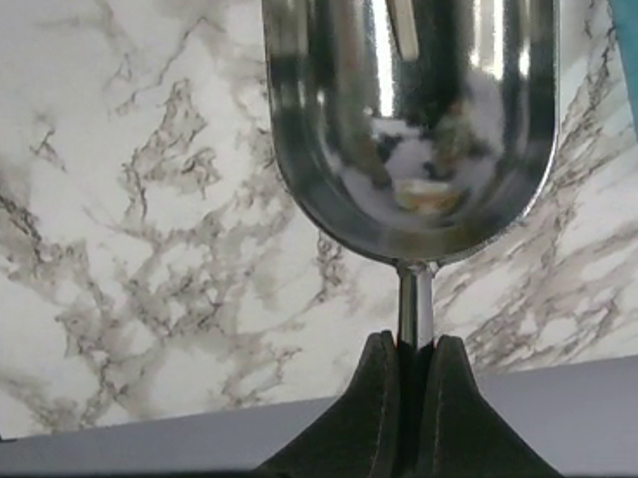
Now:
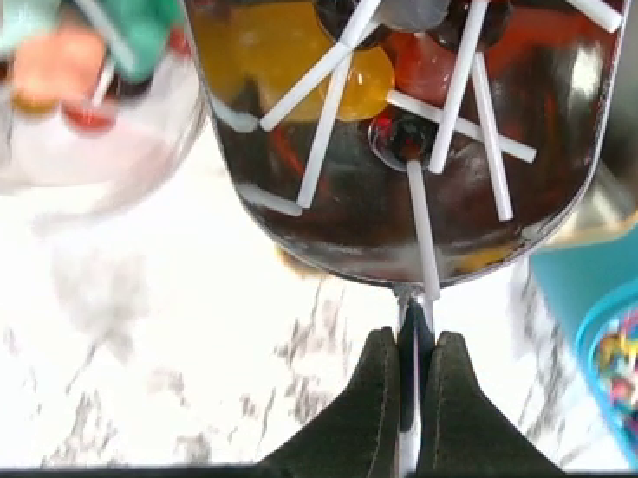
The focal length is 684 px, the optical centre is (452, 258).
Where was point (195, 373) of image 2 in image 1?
hidden
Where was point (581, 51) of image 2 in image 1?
out of view
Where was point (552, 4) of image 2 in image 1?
out of view
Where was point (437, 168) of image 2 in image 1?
out of view
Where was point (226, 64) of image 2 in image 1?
out of view
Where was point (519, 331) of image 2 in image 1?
[579, 30]
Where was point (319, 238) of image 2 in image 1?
moved
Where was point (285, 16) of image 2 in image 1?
out of view
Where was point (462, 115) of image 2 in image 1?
out of view
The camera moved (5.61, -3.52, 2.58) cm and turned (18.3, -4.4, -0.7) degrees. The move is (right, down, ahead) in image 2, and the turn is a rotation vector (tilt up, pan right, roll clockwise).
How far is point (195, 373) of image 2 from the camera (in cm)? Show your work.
In image 1: hidden, so can't triangulate
Depth: about 28.1 cm
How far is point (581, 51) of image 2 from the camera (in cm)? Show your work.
In image 1: out of view, so can't triangulate
Depth: about 10.6 cm
